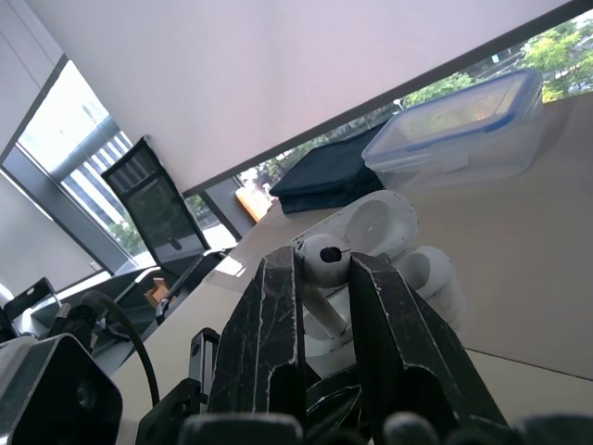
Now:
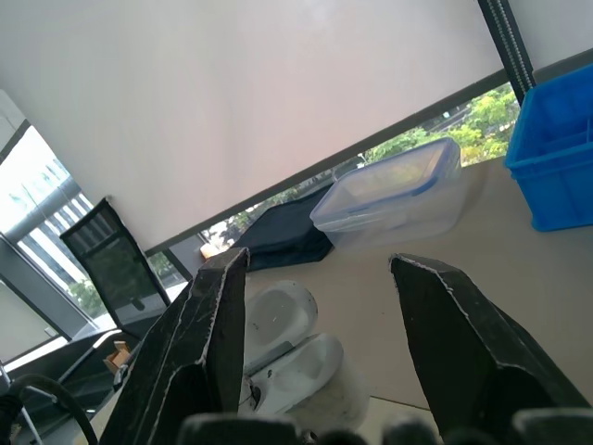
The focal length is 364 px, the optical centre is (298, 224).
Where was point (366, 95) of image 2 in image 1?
[415, 32]
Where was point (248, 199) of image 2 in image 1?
[281, 144]
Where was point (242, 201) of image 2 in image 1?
[275, 146]
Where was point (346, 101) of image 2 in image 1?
[393, 38]
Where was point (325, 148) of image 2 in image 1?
[366, 91]
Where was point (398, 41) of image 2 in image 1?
out of view
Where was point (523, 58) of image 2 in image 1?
out of view
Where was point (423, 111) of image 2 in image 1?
[477, 50]
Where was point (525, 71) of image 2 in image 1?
out of view
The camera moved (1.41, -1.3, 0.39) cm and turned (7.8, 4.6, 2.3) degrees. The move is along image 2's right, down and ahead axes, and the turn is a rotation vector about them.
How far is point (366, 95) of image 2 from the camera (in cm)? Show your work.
Same point in image 1: (415, 32)
Lens distortion: small
Without the rotation = (415, 32) rotated by (-7.8, -4.6, -2.3) degrees = (371, 91)
Disparity in x = 371 - 366 = 5 px, too small to triangulate
Estimated depth ≈ 77.3 cm
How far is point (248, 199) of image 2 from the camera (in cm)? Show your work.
Same point in image 1: (281, 144)
Lens distortion: small
Without the rotation = (281, 144) rotated by (-7.8, -4.6, -2.3) degrees = (250, 196)
Disparity in y = 196 - 199 = -3 px, too small to triangulate
Estimated depth ≈ 104.4 cm
